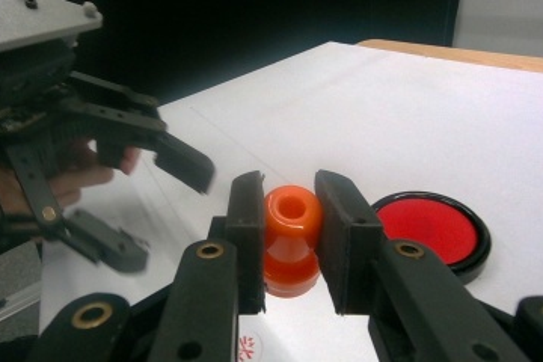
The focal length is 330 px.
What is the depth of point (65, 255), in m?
0.256
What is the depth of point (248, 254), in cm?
7.5
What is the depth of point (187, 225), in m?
0.257
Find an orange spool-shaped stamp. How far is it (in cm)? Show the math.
Pixel: (293, 205)
Opposite edges: (291, 296), (294, 186)
Apparent size = √((294 − 291)² + (296 − 186)²) = 110 px
Real size ≈ 3.4 cm
Distance from the camera = focal length × real size ÷ apparent size = 330 × 3.4 ÷ 110 = 10.2 cm
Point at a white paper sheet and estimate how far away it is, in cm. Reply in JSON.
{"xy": [411, 122], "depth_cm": 31.4}
